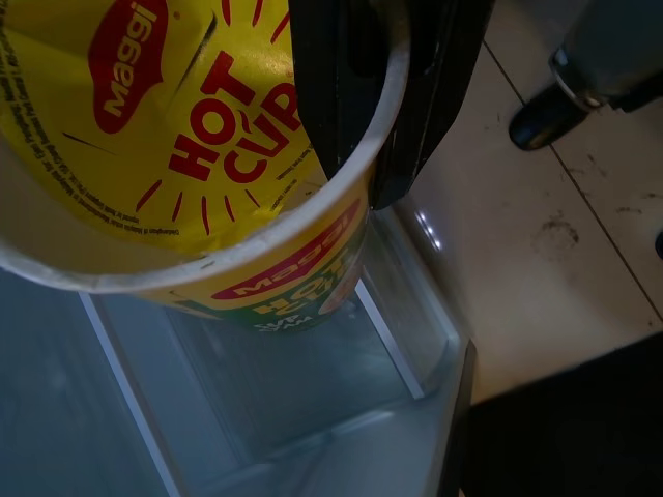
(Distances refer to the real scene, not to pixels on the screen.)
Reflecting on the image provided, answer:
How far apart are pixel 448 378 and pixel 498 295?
242 mm

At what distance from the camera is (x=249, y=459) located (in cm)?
54.8

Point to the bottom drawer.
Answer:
[312, 415]

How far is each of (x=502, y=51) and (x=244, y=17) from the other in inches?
25.60

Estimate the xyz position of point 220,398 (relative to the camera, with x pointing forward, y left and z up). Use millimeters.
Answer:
(558, 152, -193)

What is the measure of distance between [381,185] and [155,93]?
0.065 m

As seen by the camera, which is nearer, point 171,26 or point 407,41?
point 407,41

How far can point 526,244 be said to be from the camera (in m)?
0.645

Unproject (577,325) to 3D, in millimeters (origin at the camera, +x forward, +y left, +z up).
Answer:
(630, -379, -107)

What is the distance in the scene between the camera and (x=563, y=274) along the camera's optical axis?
0.631m

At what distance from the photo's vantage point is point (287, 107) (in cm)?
11.2

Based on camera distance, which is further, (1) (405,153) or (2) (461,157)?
(2) (461,157)

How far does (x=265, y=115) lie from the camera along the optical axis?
11.3 cm

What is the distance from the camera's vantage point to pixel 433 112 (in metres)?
0.073

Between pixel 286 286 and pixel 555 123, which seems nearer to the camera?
pixel 286 286

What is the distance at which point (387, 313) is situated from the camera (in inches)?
17.44

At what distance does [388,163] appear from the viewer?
7.9 centimetres

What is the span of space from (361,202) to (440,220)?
63.8 centimetres
